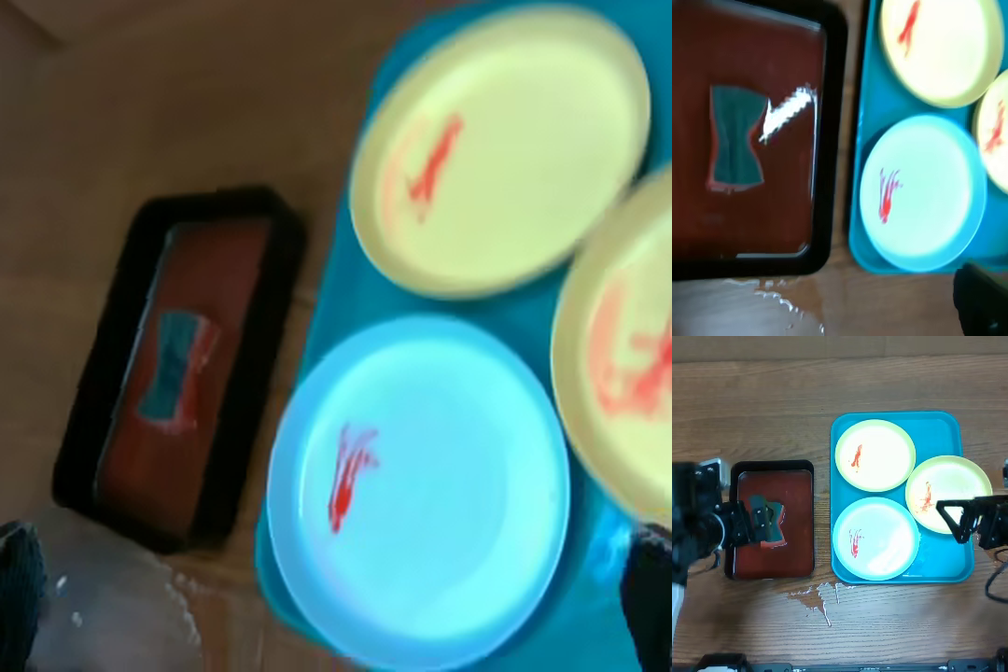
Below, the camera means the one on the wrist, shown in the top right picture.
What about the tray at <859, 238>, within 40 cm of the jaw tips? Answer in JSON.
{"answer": true}
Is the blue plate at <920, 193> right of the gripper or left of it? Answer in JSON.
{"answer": "right"}
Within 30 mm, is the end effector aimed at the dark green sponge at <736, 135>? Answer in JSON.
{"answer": false}
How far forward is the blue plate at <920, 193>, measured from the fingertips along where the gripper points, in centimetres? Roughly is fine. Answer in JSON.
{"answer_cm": 25}
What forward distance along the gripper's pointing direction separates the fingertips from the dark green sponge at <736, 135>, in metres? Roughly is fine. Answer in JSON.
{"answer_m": 0.20}
